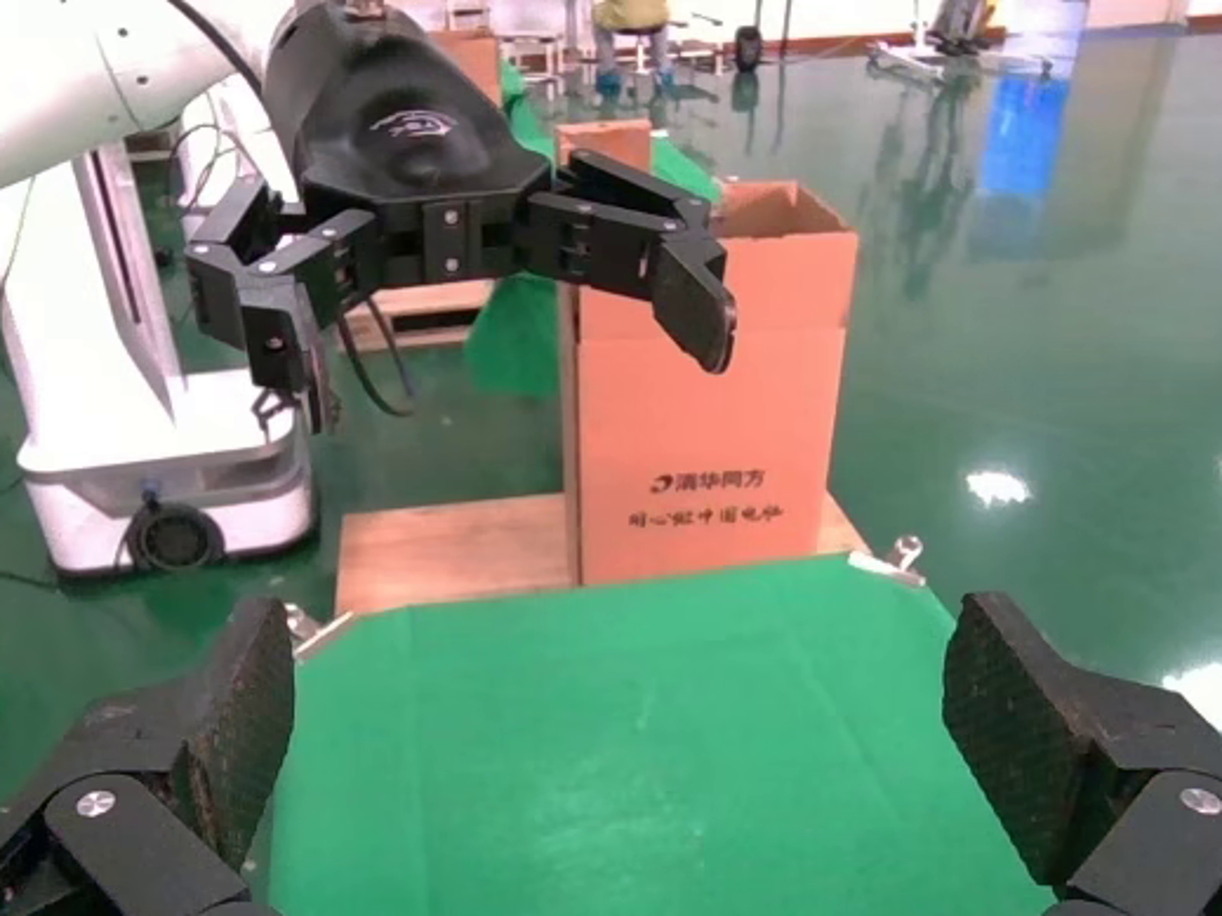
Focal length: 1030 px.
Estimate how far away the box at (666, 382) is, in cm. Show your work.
Real span ≈ 38.8 cm
Edges: (563, 386), (838, 377)
Span in the image = √((838 - 563)² + (386 - 377)²) = 275 px
Depth = focal length × real span / span in the image = 1030 × 38.8 / 275 = 145.3 cm
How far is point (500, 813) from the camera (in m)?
0.733
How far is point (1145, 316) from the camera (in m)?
2.790
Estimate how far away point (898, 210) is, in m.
3.538
